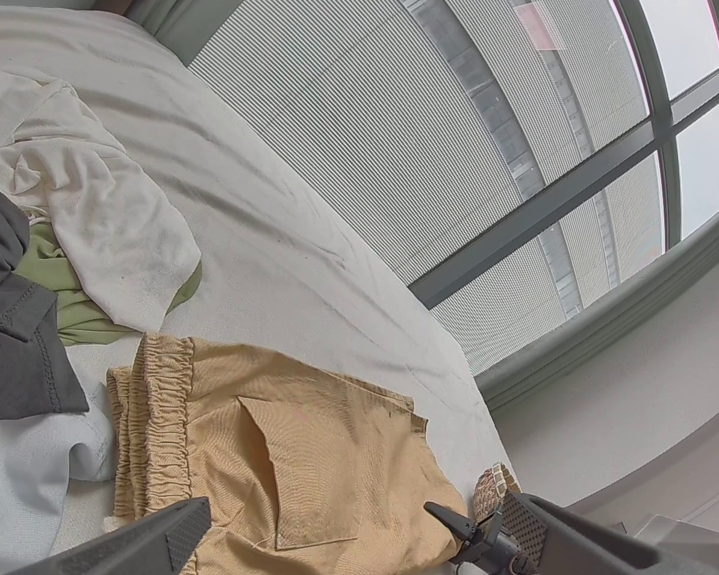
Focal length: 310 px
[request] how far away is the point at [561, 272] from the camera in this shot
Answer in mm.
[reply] 1501 mm
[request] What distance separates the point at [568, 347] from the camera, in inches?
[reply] 64.4 in
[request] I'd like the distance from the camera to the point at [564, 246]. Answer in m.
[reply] 1.421 m
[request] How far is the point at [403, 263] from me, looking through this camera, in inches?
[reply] 57.0 in
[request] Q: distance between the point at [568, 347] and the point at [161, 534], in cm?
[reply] 206.2 cm
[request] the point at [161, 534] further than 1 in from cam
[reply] yes
